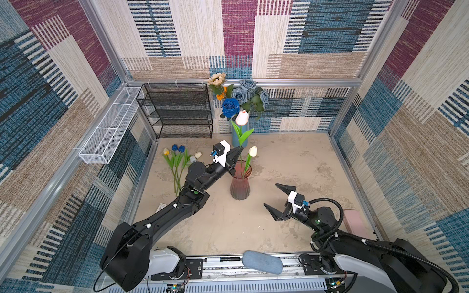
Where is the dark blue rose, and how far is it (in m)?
(231, 106), 0.717 m
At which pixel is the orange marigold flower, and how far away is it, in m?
(221, 97), 0.960 m
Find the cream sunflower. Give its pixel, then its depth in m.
(215, 81), 0.868 m
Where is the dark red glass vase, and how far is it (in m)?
(239, 189), 0.999 m
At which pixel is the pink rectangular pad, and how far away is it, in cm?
(355, 223), 84.1 cm
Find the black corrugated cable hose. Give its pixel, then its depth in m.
(376, 245), 0.499 m
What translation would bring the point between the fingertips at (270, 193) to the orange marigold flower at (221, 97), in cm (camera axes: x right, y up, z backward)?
-21.2, 44.6, -23.2
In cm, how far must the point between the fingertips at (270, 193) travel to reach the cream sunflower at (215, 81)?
56.1
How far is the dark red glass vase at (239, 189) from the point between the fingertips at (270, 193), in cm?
29.7
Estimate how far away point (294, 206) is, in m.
0.636
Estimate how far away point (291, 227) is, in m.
0.859
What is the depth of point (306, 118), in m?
1.210
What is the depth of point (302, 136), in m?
1.239
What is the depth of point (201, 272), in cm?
73.7
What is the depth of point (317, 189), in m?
0.987
